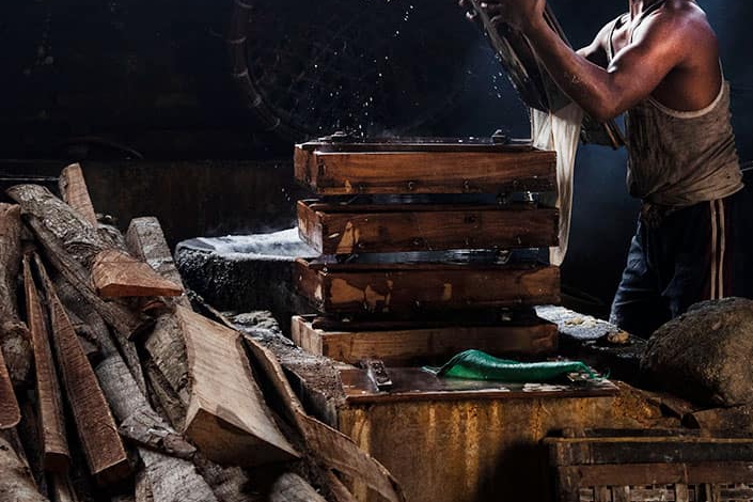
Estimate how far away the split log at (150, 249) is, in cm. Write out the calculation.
Edges: (149, 216), (177, 288)
True size ≈ 25.5 cm
Size in pixels = sqrt((177 - 149)^2 + (288 - 216)^2) = 77 px
Focal length ≈ 1200 px
Depth = focal length * true size / size in pixels = 1200 * 25.5 / 77 = 397.4 cm
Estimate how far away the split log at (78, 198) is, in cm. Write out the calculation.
Edges: (73, 163), (93, 226)
True size ≈ 24.5 cm
Size in pixels = sqrt((93 - 73)^2 + (226 - 163)^2) = 66 px
Depth = focal length * true size / size in pixels = 1200 * 24.5 / 66 = 445.5 cm
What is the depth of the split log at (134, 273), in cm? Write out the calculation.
Edges: (93, 286), (181, 286)
True size ≈ 22.7 cm
Size in pixels = 181 - 93 = 88 px
Depth = focal length * true size / size in pixels = 1200 * 22.7 / 88 = 309.5 cm
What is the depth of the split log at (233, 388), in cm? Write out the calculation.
Edges: (178, 306), (258, 466)
True size ≈ 38.4 cm
Size in pixels = sqrt((258 - 178)^2 + (466 - 306)^2) = 179 px
Depth = focal length * true size / size in pixels = 1200 * 38.4 / 179 = 257.4 cm
